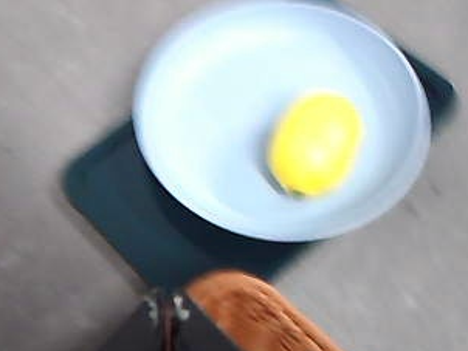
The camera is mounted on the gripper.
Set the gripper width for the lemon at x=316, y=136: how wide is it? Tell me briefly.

roughly 6 cm

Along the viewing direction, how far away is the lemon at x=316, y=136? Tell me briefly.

Roughly 46 cm from the viewpoint.

